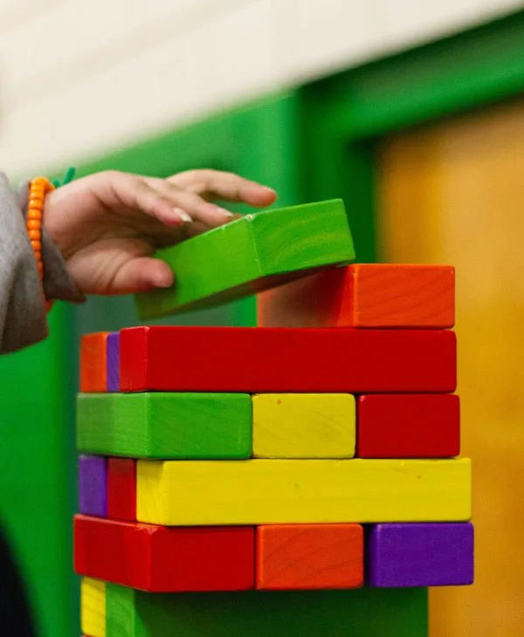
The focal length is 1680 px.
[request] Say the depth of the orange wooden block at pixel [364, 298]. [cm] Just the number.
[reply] 72.9
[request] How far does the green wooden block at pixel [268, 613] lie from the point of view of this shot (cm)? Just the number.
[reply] 73.6
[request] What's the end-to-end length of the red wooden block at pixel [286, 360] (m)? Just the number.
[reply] 0.145
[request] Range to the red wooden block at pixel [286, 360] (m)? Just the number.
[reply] 0.726
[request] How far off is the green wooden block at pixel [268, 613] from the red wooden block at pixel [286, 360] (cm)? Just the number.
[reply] 11.1
